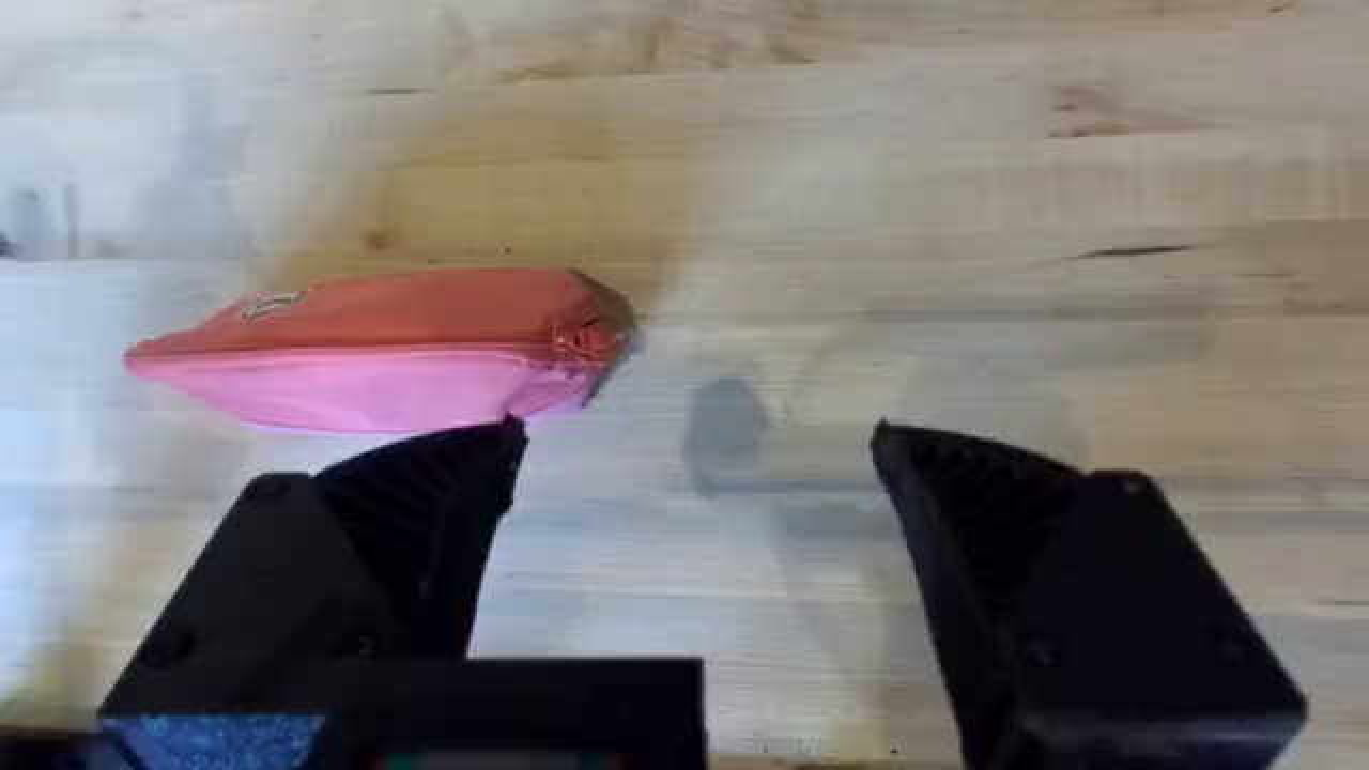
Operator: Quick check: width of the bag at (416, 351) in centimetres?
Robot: 7.7
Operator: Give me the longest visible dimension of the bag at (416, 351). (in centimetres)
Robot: 23.7
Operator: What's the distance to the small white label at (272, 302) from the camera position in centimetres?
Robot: 39.4
